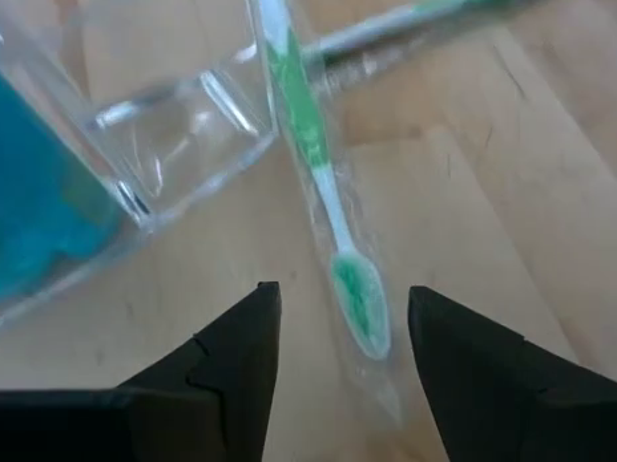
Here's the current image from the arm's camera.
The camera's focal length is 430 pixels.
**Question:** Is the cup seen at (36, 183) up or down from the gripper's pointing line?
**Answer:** Up.

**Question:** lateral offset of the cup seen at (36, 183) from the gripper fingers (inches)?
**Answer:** Left by 3.2 in.

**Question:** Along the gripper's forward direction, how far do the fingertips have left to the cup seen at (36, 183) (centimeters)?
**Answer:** Around 1.2 cm.

